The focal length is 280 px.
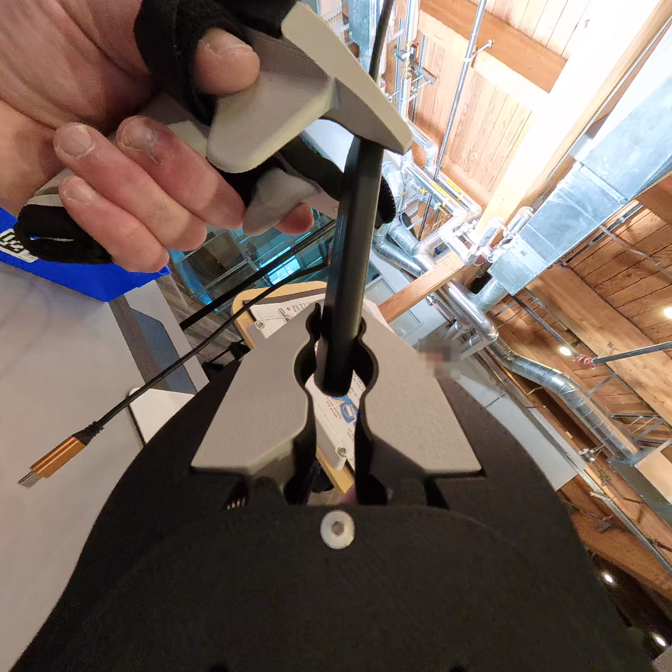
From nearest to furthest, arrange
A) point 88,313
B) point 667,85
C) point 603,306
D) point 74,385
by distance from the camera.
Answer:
point 74,385 < point 88,313 < point 667,85 < point 603,306

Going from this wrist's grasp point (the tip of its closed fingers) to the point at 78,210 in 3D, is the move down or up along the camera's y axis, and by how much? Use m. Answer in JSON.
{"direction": "up", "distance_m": 0.034}

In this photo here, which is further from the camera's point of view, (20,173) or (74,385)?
(74,385)

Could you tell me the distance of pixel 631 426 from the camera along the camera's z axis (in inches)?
127.44

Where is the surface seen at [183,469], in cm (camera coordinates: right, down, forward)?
(-3.4, 3.0, 6.3)

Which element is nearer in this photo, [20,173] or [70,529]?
[20,173]

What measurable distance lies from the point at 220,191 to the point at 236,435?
0.116m

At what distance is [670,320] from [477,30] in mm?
2645

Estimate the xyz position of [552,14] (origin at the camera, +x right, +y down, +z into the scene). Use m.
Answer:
(1.398, -2.074, 1.821)

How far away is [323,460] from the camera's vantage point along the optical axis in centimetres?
33.0

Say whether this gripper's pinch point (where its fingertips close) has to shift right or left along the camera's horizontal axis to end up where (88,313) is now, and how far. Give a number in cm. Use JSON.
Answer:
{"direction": "left", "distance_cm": 33.0}

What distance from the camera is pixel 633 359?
249.1 centimetres

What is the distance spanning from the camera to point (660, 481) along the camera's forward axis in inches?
94.41

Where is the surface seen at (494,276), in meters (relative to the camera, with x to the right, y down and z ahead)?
(1.405, -0.531, 2.507)

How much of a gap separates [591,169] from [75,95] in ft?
6.604

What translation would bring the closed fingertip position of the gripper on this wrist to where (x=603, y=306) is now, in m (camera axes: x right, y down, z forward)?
(2.503, -0.262, 2.488)

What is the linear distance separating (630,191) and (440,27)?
6.548 ft

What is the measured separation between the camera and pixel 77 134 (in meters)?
0.103

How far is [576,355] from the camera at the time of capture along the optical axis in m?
2.596

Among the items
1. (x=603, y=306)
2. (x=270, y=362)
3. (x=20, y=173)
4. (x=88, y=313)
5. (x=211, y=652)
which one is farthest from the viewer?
(x=603, y=306)

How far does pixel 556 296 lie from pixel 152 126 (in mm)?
3416

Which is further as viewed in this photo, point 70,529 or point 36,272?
point 36,272

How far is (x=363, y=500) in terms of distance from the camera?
0.194m

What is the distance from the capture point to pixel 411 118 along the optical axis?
11.116ft

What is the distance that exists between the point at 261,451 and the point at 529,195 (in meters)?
2.801

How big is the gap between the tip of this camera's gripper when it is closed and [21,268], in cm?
39.8

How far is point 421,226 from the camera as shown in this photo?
376.6 cm
